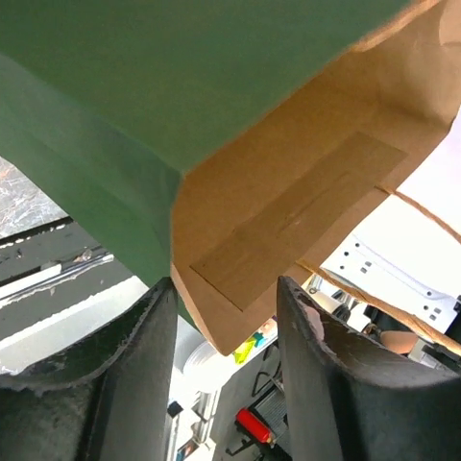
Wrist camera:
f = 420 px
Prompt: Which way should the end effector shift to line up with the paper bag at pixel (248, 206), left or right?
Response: right

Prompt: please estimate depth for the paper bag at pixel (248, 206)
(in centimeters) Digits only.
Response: 24.5

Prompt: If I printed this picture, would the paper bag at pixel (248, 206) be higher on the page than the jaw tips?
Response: yes

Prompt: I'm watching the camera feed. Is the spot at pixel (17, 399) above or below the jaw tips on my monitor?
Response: below

